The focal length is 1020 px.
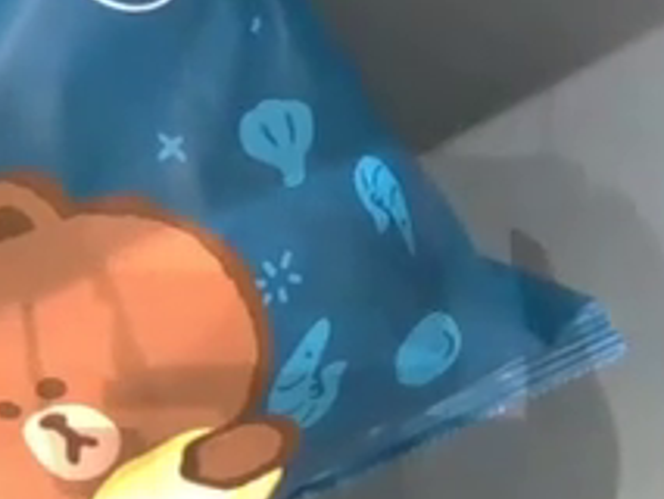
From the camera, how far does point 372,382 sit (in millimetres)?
215

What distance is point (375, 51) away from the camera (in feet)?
0.998

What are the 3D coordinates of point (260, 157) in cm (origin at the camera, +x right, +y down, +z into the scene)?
(-1.3, -1.8, 19.2)

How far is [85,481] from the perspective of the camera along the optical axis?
19.3 centimetres

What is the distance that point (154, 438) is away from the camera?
19.4cm

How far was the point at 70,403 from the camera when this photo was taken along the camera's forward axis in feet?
0.602

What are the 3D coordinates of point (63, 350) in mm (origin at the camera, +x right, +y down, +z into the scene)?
(-46, 17, 178)

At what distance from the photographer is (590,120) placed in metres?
0.287

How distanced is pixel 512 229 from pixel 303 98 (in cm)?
9.6

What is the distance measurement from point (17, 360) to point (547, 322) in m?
0.133

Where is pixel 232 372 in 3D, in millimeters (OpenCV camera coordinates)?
(-19, 23, 195)

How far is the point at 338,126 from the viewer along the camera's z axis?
209 mm

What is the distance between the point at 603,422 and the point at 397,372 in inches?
2.62

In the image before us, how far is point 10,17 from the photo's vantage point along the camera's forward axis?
0.522 ft

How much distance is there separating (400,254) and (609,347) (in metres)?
0.075

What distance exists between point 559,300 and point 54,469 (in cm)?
13.3

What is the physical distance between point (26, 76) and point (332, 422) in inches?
3.80

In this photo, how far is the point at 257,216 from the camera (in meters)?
0.191
